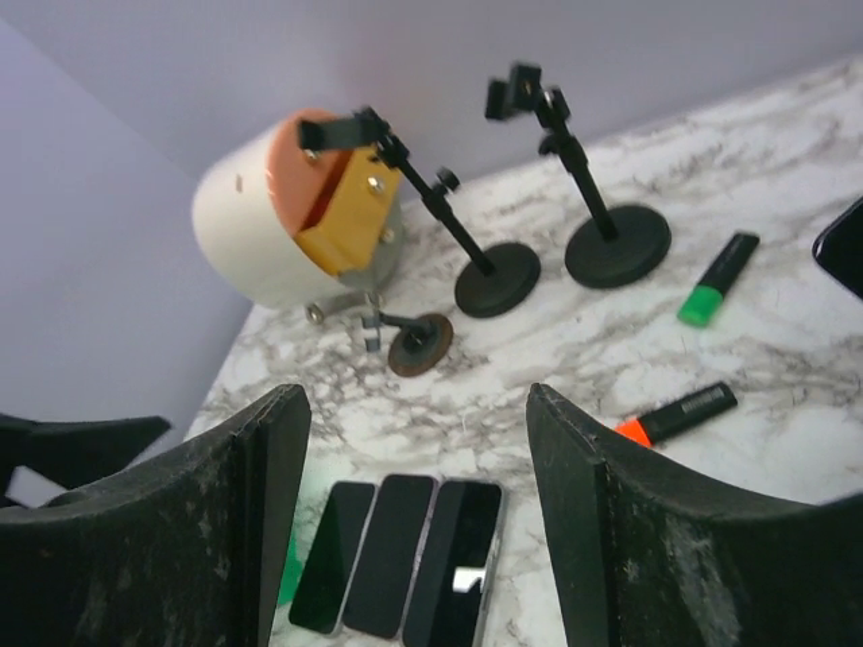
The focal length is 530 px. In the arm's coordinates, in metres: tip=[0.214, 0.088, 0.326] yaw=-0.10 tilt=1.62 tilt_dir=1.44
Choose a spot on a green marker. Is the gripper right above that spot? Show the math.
Green marker: pixel (703, 303)
Going straight down, the gripper lands at: (683, 636)
Gap right in the image ≈ 0.099 m
Gap up in the image ≈ 0.243 m
Image right, in the arm's axes = (cos(yaw), sin(yaw)) = (cos(-0.10), sin(-0.10)) = (0.995, -0.100)
Image up, in the arm's axes = (-sin(yaw), cos(yaw)) = (0.100, 0.995)
Move = gap right · image right + gap up · image up = 0.099 · (0.995, -0.100) + 0.243 · (0.100, 0.995) = (0.123, 0.232) m
Target = tip + move = (0.214, 0.088) + (0.123, 0.232) = (0.337, 0.320) m
Length of the move = √(0.123² + 0.232²) = 0.263 m
Lined up (within 0.02 m)? 0.263 ≥ 0.02, so no
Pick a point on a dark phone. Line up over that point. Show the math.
Dark phone: pixel (384, 566)
Going straight down, the gripper lands at: (683, 636)
Gap right in the image ≈ -0.243 m
Gap up in the image ≈ 0.090 m
Image right, in the arm's axes = (cos(yaw), sin(yaw)) = (cos(-0.10), sin(-0.10)) = (0.995, -0.100)
Image up, in the arm's axes = (-sin(yaw), cos(yaw)) = (0.100, 0.995)
Move = gap right · image right + gap up · image up = -0.243 · (0.995, -0.100) + 0.090 · (0.100, 0.995) = (-0.233, 0.114) m
Target = tip + move = (0.214, 0.088) + (-0.233, 0.114) = (-0.019, 0.202) m
Length of the move = √((-0.233)² + 0.114²) = 0.259 m
Lined up to begin with (within 0.02 m)? 0.259 ≥ 0.02, so no
